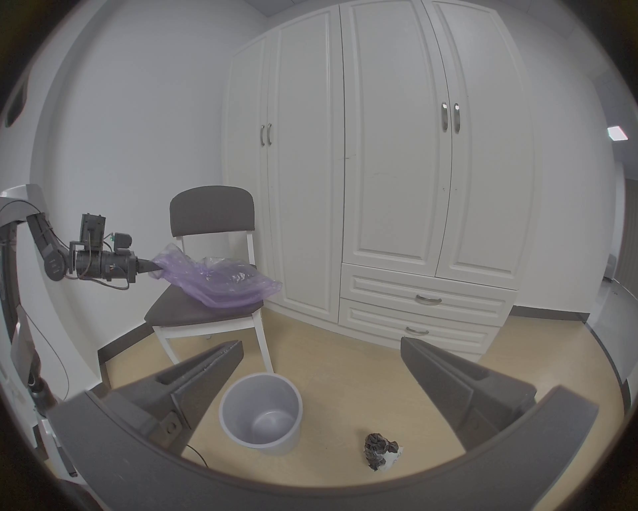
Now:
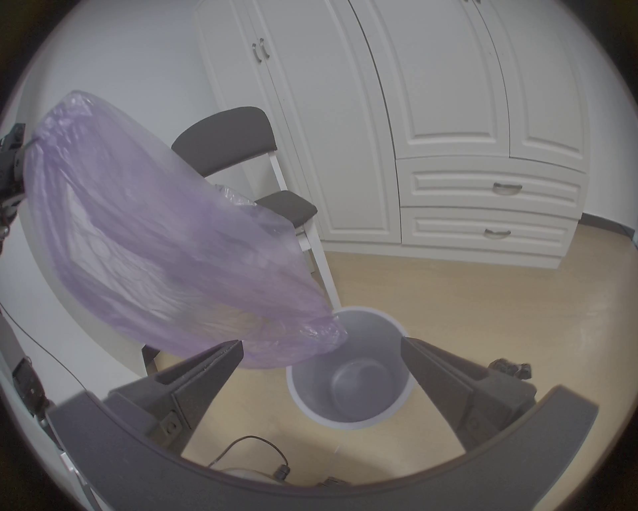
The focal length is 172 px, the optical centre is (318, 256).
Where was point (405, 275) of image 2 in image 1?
[335, 350]
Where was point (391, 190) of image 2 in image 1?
[335, 283]
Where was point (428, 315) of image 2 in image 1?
[342, 388]
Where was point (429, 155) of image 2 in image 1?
[367, 265]
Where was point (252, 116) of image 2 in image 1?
[241, 198]
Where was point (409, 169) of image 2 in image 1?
[351, 272]
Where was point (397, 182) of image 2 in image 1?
[340, 279]
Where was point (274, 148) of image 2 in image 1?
[252, 228]
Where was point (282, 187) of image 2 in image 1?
[251, 260]
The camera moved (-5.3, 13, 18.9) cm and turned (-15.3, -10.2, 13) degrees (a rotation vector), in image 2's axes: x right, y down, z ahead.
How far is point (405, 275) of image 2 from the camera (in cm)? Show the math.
Same point in image 1: (335, 350)
Lens distortion: too large to triangulate
Estimated depth ≈ 68.6 cm
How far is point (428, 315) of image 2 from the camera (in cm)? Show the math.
Same point in image 1: (342, 388)
Lens distortion: too large to triangulate
Estimated depth ≈ 50.5 cm
